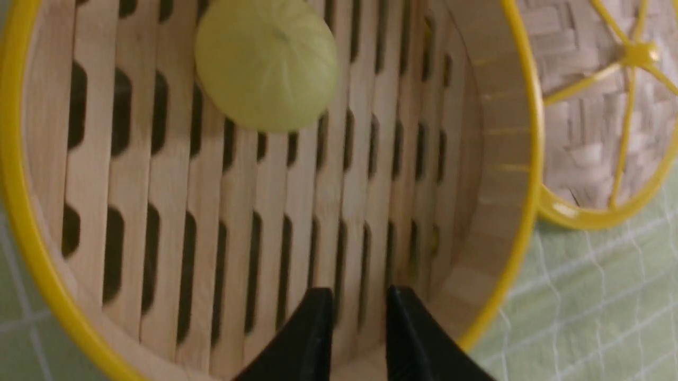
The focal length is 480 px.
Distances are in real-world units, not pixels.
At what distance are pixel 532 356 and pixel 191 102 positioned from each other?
11.28 inches

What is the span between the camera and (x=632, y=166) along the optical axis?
1.116 feet

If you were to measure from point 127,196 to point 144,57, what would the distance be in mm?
53

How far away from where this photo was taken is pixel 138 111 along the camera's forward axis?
18.4 centimetres

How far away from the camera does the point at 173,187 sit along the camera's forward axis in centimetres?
19.3

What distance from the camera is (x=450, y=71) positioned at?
253 millimetres

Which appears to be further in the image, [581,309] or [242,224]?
[581,309]

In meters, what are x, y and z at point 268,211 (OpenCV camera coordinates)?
(-0.033, 0.007, 0.214)

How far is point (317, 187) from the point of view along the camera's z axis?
226mm

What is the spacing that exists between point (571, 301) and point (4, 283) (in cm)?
34.7

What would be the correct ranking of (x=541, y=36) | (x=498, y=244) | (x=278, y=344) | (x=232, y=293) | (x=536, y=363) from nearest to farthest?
(x=278, y=344), (x=232, y=293), (x=498, y=244), (x=541, y=36), (x=536, y=363)

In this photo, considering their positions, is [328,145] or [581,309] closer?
[328,145]

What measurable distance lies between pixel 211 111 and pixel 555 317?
284 mm

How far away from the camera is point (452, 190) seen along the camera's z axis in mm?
260

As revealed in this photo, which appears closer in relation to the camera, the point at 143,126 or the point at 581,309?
the point at 143,126

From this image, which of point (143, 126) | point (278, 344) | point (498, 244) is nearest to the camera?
point (278, 344)

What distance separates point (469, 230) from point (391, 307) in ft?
0.552

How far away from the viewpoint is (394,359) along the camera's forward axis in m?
0.102

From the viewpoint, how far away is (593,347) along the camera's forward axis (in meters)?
0.372

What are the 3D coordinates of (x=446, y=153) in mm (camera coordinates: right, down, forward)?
(56, -23, 256)

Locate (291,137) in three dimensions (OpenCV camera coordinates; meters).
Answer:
(-0.023, -0.027, 0.218)

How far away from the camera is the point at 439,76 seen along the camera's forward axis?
9.87 inches
